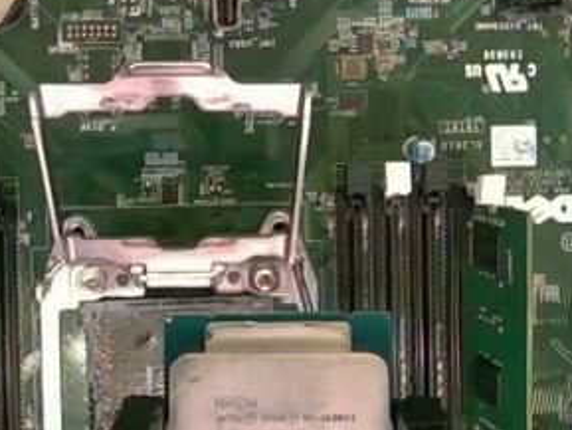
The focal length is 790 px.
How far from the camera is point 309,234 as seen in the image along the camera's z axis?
0.220 meters

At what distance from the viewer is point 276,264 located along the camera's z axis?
0.706ft

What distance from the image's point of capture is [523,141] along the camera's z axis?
224 millimetres

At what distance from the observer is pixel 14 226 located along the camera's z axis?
0.210 meters

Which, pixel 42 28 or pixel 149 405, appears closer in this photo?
pixel 149 405

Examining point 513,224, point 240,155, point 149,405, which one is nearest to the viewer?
point 149,405

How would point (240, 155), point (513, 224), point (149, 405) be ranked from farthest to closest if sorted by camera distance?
point (240, 155) > point (513, 224) > point (149, 405)

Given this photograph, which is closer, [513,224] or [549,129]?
[513,224]

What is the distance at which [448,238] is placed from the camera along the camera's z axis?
0.221 metres

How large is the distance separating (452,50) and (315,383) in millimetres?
109

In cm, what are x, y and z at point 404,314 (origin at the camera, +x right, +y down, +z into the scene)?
(3.2, 2.7, 22.3)

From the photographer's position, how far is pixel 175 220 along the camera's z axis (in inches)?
8.54

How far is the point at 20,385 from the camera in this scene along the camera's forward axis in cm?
21.6

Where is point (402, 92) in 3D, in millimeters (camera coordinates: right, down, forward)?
(32, -34, 219)

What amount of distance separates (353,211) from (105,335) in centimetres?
7.4

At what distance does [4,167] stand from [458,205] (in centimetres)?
12.3

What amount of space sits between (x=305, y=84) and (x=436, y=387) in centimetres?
9.1

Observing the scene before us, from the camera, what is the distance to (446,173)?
8.08 inches

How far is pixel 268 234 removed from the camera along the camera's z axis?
21.7cm

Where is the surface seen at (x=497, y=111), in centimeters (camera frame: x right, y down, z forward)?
(5.9, -2.9, 22.2)

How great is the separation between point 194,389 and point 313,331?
0.027 metres
